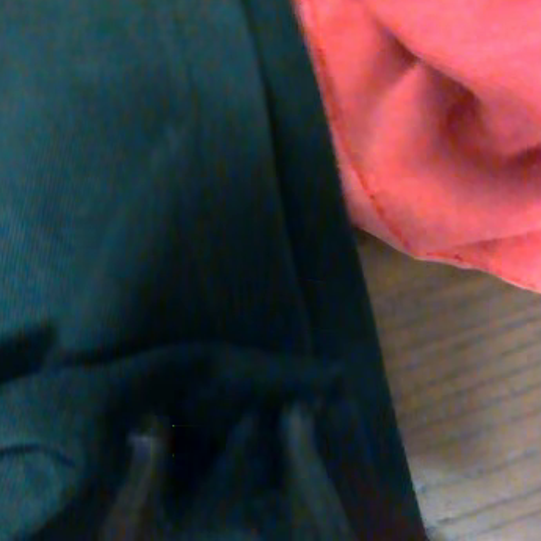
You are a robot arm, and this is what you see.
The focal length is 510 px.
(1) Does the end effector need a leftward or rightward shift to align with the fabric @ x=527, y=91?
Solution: right
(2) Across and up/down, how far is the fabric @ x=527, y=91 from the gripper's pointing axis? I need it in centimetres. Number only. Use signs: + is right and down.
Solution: (4.9, -6.2)
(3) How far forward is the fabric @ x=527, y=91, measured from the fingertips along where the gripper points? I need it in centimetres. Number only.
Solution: 1.3
